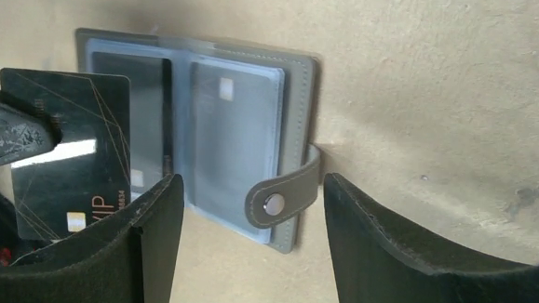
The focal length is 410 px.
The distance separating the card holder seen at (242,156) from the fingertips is 6.1 cm.
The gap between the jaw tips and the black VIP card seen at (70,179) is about 9.4 cm.
